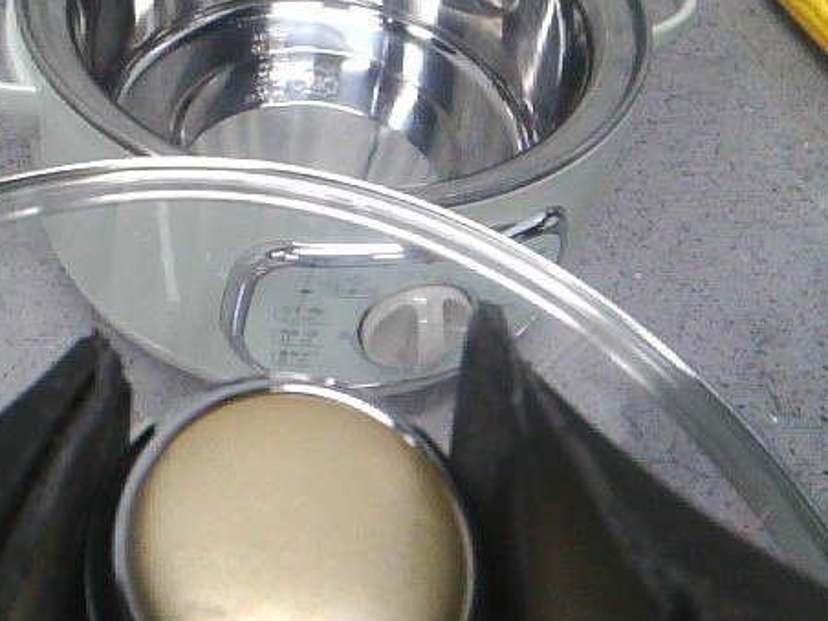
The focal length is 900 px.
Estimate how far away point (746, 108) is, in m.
0.52
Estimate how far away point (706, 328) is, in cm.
41.0
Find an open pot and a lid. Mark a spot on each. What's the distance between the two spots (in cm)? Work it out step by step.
Open pot: pixel (328, 48), depth ~ 45.1 cm
Lid: pixel (294, 543), depth ~ 9.3 cm
Gap across the image ~ 11.5 cm
Depth gap = 45.1 - 9.3 = 35.8 cm
Distance = sqrt(gap across the image**2 + depth gap**2) = sqrt(11.5**2 + 35.8**2) = 37.6 cm
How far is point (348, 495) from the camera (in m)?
0.10
